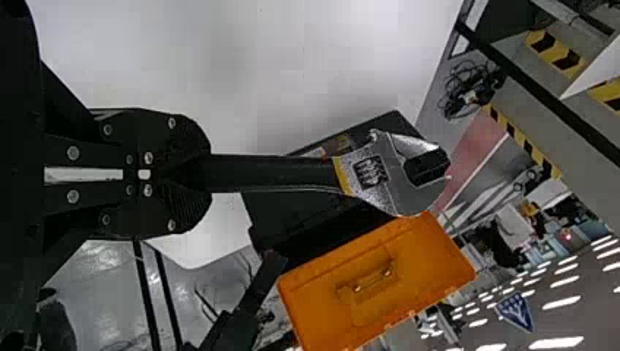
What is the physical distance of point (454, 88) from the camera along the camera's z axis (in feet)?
7.21

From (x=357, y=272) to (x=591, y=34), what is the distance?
115.6 cm

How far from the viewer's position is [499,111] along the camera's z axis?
2.46m

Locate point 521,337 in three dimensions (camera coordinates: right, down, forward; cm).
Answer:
(408.8, 316.3, 608.2)

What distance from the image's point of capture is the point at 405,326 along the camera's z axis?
813.8cm

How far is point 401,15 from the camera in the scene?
0.42m

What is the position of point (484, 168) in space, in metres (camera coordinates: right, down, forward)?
(2.402, -0.071, 4.343)

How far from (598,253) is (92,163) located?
10874mm

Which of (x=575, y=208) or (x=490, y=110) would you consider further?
(x=575, y=208)

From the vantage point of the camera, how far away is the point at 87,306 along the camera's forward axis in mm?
2287

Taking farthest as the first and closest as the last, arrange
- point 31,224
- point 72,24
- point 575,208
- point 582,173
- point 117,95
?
point 575,208 > point 582,173 > point 117,95 > point 72,24 > point 31,224

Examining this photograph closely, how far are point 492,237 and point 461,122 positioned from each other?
4676mm

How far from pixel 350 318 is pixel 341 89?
16.88 inches

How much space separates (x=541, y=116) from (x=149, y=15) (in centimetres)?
260.1

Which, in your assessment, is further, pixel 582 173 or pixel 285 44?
pixel 582 173

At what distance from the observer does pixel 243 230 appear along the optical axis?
2.386 ft

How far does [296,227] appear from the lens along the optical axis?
1.573 feet

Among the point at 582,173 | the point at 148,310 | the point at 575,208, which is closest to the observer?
the point at 148,310

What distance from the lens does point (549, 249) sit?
29.017 feet

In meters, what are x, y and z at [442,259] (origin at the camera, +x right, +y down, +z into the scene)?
(0.275, 0.178, 0.658)

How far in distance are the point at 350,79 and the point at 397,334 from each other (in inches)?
352.74

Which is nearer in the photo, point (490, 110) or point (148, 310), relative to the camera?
point (148, 310)

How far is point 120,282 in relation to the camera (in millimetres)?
2245
